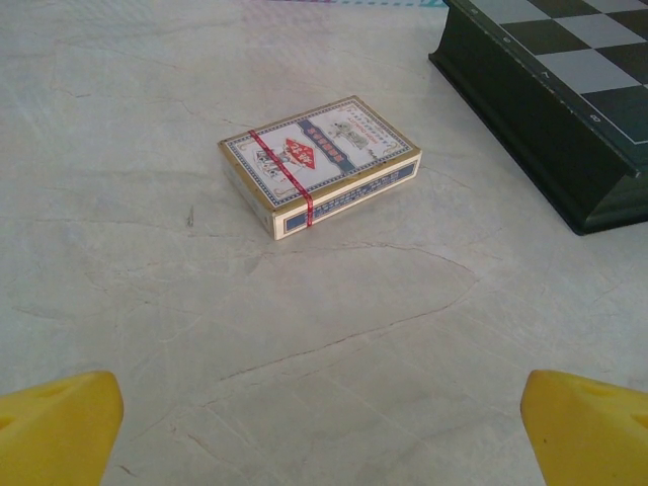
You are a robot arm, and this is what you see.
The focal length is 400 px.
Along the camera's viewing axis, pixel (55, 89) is 25.9 centimetres out.
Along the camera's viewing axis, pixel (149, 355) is 15.3 centimetres out.
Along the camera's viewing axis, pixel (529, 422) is 9.2 centimetres out.
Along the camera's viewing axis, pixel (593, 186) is 18.8 centimetres out.
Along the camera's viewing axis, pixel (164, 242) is 18.6 centimetres out.
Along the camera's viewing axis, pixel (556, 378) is 8.3 centimetres out.
